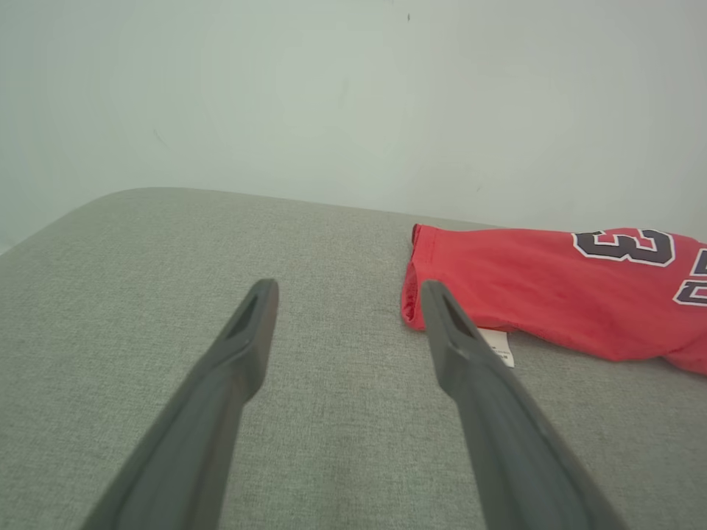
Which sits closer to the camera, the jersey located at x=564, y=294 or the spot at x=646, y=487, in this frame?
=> The spot at x=646, y=487.
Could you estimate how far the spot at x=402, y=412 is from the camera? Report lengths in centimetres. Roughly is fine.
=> 21cm.
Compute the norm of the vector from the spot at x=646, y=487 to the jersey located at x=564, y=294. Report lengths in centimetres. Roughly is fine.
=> 14cm.
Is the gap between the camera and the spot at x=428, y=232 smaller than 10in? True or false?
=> False.
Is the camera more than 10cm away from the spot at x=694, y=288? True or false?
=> True.
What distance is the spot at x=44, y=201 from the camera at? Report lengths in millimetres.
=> 655mm.
